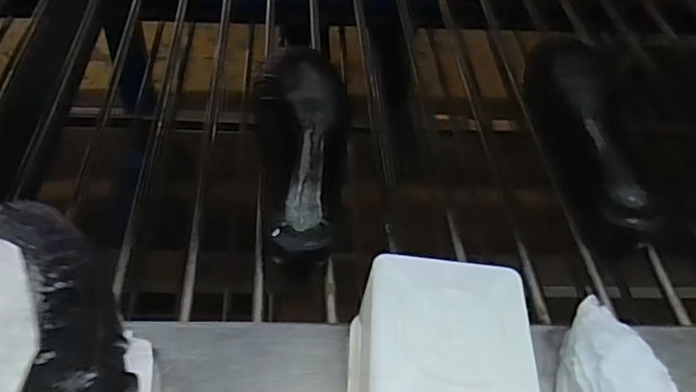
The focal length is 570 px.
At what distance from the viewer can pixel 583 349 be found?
0.428 metres

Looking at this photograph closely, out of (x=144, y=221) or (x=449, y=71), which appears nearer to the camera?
(x=144, y=221)

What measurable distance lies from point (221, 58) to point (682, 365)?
598 mm

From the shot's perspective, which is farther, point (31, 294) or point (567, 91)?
point (567, 91)

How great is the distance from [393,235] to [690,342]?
258 millimetres

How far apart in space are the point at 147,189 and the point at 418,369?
0.714 metres

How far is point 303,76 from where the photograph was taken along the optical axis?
0.617 metres

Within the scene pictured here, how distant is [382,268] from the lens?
0.372 m

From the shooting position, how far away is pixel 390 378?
32.3 centimetres

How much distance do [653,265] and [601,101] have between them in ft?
0.602

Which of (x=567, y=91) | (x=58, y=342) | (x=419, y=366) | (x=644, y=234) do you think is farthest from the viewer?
(x=567, y=91)

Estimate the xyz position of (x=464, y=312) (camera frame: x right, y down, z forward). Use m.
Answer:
(0.070, 0.071, 0.354)

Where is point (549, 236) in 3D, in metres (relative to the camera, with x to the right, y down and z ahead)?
(0.301, 0.061, 0.890)

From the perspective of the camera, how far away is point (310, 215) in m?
0.517

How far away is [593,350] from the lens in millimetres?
423

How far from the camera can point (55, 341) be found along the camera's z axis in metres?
0.187

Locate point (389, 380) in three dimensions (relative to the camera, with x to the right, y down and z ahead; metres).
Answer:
(0.023, 0.104, 0.322)

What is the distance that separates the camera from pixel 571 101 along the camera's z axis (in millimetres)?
637

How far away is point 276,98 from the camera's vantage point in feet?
1.928

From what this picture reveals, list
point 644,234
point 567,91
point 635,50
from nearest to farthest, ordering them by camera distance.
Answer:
point 644,234 → point 567,91 → point 635,50

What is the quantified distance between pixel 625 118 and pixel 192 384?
61.3 cm

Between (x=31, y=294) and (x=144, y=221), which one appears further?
(x=144, y=221)

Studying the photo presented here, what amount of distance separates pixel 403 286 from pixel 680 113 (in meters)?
0.547
